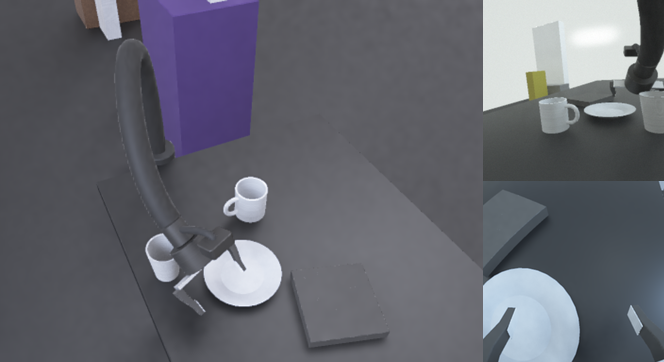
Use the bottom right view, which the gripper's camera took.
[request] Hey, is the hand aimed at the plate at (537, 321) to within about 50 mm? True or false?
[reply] false
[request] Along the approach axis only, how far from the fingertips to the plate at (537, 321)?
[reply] 0.028 m
